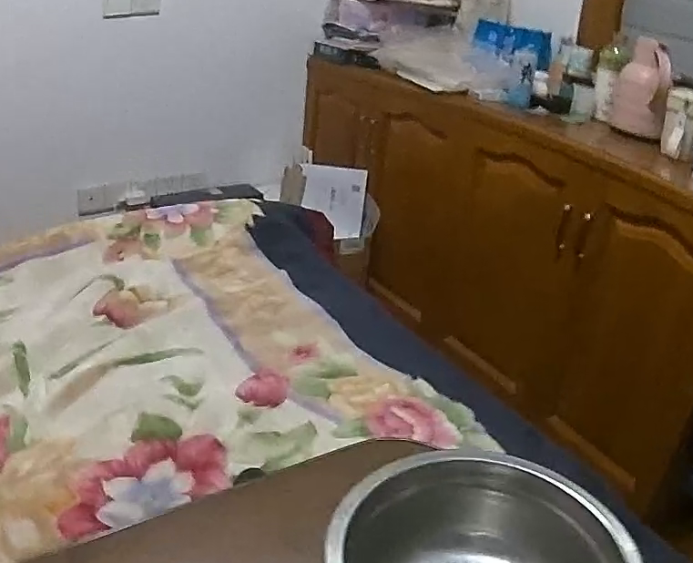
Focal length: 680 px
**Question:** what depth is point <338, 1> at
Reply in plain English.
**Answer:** The depth of point <338, 1> is 2.00 meters.

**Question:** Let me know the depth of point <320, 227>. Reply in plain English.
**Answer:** The distance between the camera and point <320, 227> comes out to 1.35 meters.

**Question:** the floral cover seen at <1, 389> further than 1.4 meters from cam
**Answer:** No

